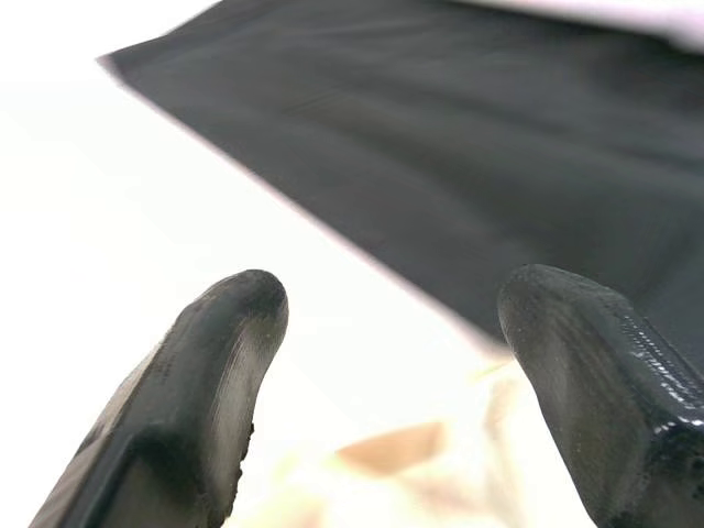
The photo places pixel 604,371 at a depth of 2.5 inches.
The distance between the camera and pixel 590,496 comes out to 2.7 inches.
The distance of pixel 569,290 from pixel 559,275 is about 0.3 inches.
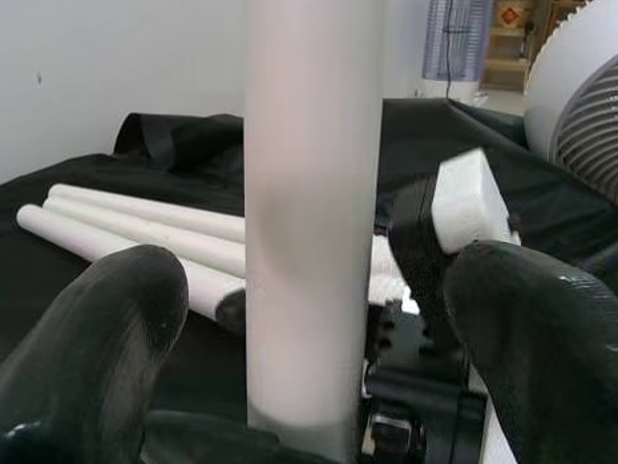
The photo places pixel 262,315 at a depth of 6.9 inches.
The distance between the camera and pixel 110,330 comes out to 2.7 inches.
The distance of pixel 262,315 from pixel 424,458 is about 2.8 inches.
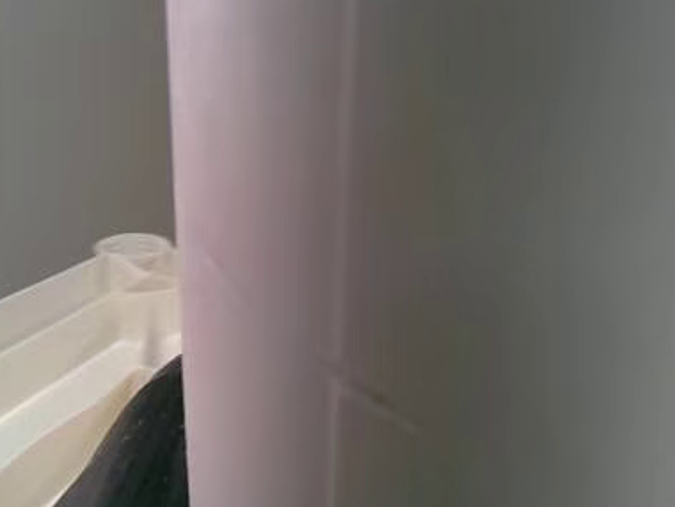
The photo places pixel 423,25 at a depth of 1.9 inches.
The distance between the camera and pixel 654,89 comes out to 2.0 inches.
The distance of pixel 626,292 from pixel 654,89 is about 0.6 inches.
